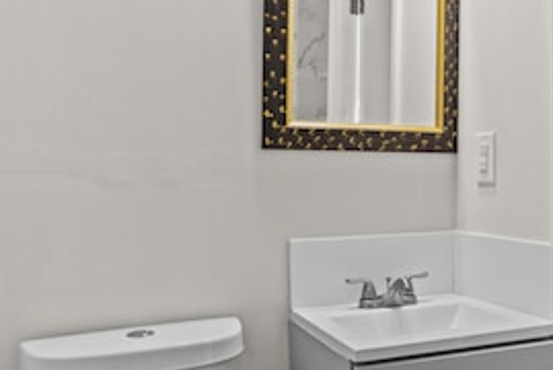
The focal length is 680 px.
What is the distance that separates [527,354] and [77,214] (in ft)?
3.41

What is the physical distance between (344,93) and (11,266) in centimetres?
88

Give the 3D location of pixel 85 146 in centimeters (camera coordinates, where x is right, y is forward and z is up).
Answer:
(-42, 161, 8)

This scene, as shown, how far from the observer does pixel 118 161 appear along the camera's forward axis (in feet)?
5.36

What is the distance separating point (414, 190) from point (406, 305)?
1.06 feet

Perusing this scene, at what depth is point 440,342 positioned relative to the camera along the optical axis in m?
1.35

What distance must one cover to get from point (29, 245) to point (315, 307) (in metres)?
0.68

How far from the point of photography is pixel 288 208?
5.73ft

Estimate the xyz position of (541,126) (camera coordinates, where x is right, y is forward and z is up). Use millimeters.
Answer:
(608, 1488, 134)

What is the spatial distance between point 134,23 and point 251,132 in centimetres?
37

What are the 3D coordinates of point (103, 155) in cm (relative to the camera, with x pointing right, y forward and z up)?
(-38, 163, 7)

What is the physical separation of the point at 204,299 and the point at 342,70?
676 mm

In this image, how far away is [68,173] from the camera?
63.2 inches

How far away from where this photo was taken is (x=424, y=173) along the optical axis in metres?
1.85

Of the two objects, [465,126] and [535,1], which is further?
[465,126]

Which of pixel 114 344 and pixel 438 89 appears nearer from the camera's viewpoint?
pixel 114 344

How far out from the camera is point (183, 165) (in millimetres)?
1675

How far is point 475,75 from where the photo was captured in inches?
69.4

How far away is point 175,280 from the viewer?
167cm

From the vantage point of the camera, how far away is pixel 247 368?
172 cm
